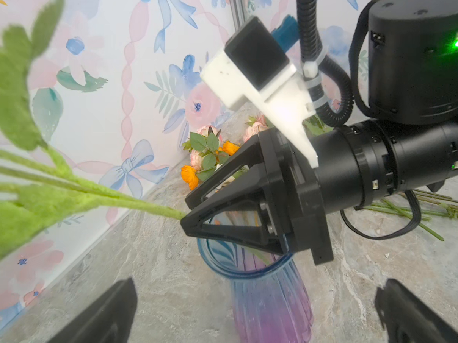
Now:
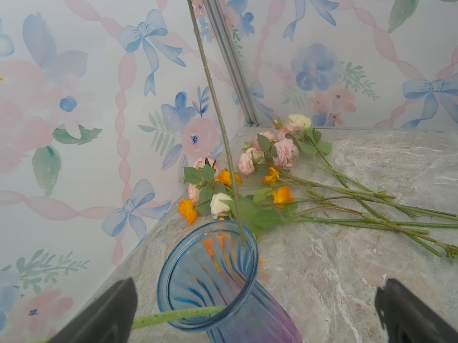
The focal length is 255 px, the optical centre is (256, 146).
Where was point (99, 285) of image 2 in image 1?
[91, 242]
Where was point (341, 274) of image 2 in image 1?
[346, 250]
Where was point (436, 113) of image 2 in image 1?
hidden
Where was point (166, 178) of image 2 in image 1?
[166, 142]
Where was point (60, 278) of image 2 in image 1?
[52, 230]
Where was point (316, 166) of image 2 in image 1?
hidden
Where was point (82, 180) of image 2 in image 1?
[82, 130]
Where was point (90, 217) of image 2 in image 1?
[88, 171]
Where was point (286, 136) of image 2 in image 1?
hidden
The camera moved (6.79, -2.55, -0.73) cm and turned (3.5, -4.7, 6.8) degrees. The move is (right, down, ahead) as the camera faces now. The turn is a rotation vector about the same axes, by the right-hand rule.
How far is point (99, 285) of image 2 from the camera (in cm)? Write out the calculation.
Same point in image 1: (91, 242)
Lens distortion: small, but non-square pixels can throw off triangulation
Depth ≈ 57.6 cm
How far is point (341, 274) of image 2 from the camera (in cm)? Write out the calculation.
Same point in image 1: (346, 250)
Lens distortion: small, but non-square pixels can throw off triangulation
Depth ≈ 41.5 cm
